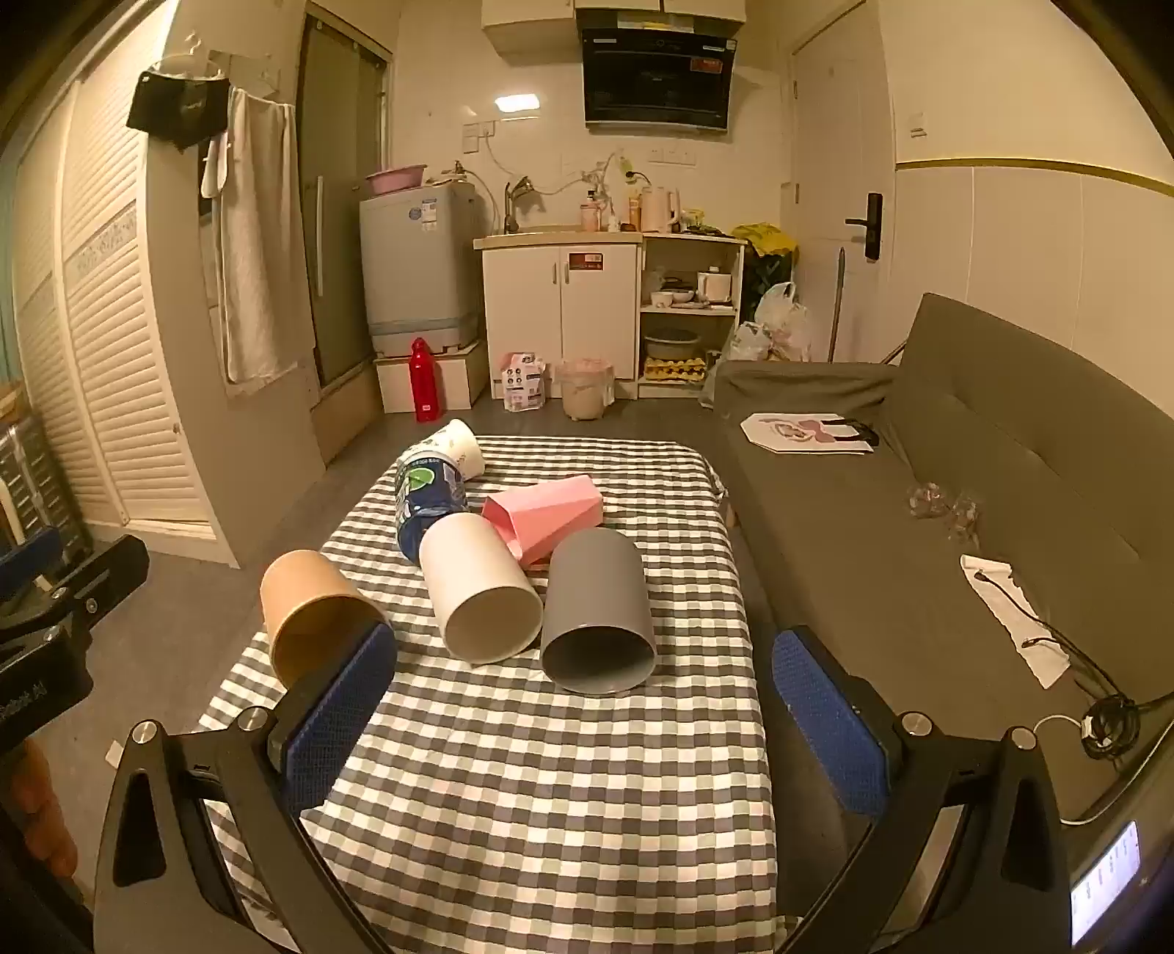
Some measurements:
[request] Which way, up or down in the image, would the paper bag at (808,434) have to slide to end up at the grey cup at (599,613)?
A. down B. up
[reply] A
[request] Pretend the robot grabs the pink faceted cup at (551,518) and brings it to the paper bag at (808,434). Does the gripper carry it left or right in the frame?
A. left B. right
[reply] B
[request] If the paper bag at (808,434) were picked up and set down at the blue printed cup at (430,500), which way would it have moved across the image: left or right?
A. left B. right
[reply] A
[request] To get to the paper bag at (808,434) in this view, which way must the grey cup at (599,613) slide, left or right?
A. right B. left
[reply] A
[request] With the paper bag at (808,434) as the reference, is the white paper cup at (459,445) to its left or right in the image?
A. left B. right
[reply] A
